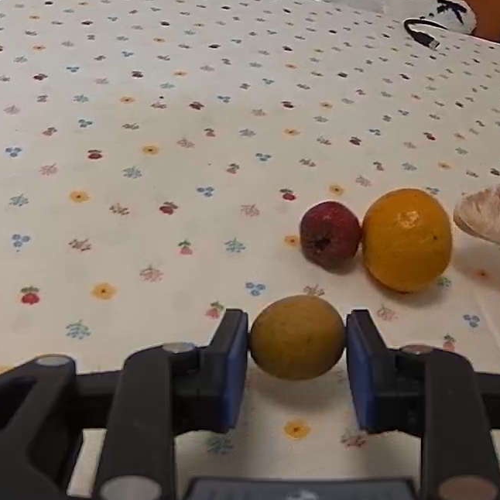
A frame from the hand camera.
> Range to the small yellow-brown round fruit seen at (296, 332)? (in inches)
5.8 inches.
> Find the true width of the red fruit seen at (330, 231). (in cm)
2.5 centimeters.
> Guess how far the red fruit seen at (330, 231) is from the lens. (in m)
0.221 meters.
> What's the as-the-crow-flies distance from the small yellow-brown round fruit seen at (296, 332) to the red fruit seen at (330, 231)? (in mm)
77 millimeters.
